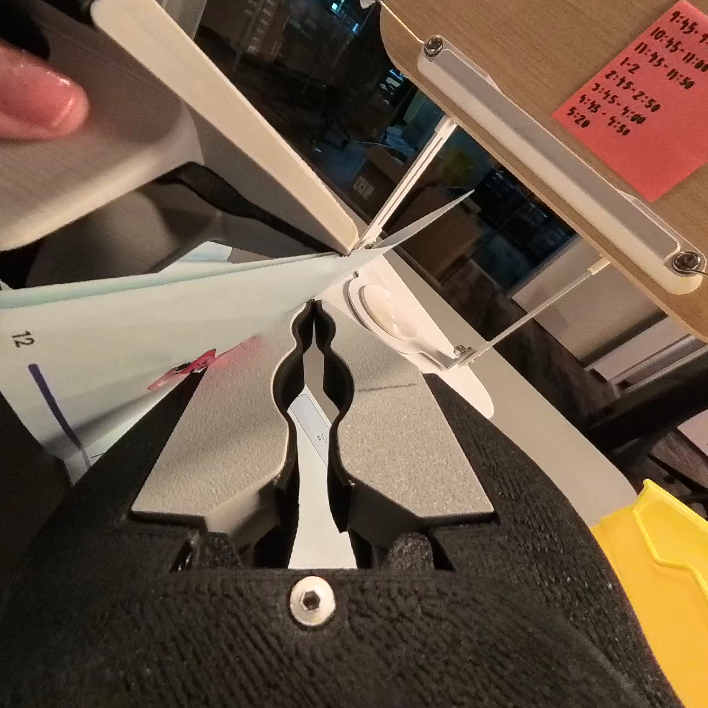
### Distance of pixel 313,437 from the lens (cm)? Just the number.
20.4

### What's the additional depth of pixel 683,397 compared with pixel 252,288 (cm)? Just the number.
225.6

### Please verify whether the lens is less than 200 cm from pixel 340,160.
No

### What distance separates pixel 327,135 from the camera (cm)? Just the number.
355.0

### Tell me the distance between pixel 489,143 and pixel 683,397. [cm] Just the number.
273.3

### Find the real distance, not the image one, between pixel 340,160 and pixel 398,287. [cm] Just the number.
336.5

